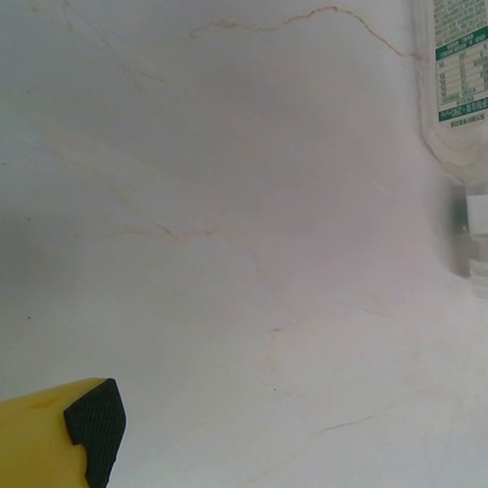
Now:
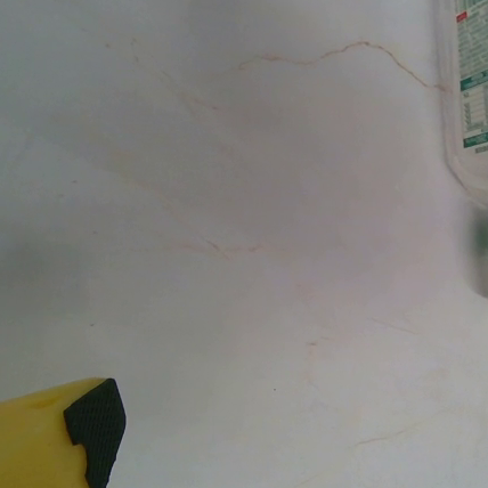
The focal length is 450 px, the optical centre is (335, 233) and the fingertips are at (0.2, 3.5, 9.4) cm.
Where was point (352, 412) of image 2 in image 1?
[320, 397]
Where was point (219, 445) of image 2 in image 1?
[179, 435]
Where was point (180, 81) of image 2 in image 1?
[123, 51]
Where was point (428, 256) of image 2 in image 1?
[401, 235]
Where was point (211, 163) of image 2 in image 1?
[161, 141]
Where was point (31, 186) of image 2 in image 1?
out of view
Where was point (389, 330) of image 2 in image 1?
[358, 313]
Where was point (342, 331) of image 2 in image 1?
[308, 315]
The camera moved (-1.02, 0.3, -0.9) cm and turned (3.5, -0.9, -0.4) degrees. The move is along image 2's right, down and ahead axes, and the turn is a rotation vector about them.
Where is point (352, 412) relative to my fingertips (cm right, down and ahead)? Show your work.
Same point in image 1: (320, 397)
Lens distortion: small
Corrected for the turn = (320, 397) rotated by (-3.5, 0.9, 0.4) degrees = (326, 429)
Disparity in x = 326 - 352 = -26 px
Pixels from centre = 326 - 335 = -9 px
Depth = (focal length * move right - pixels from centre * move ahead) / disparity = (450 * (-1.02) - (-9) * (-0.9)) / (-26) = (-459 - 8.1) / (-26) = -467.1 / (-26) = 18.0 cm
Right of the camera = (x - centre x) * depth / focal length = (352 - 335) * 18.0 / 450 = 0.7 cm
Down from the camera = (y - centre y) * depth / focal length = (412 - 233) * 18.0 / 450 = 7.2 cm
Offset = (right, down, depth) - fingertips = (0.7, 7.2, 18.0) - (0.2, 3.5, 9.4) = (0.5, 3.7, 8.6) cm
Between the fingers? no
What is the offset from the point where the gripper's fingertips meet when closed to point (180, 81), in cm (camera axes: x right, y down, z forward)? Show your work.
Same point in image 1: (123, 51)
Lens distortion: small
Corrected for the turn = (123, 51) rotated by (-3.5, 0.9, 0.4) degrees = (137, 82)
Disparity in x = 137 - 180 = -43 px
Pixels from centre = 137 - 335 = -198 px
Depth = (focal length * move right - pixels from centre * move ahead) / disparity = (450 * (-1.02) - (-198) * (-0.9)) / (-43) = (-459 - 178.2) / (-43) = -637.2 / (-43) = 14.8 cm
Right of the camera = (x - centre x) * depth / focal length = (180 - 335) * 14.8 / 450 = -5.1 cm
Down from the camera = (y - centre y) * depth / focal length = (81 - 233) * 14.8 / 450 = -5.0 cm
Offset = (right, down, depth) - fingertips = (-5.1, -5.0, 14.8) - (0.2, 3.5, 9.4) = (-5.3, -8.5, 5.4) cm
Between the fingers? no
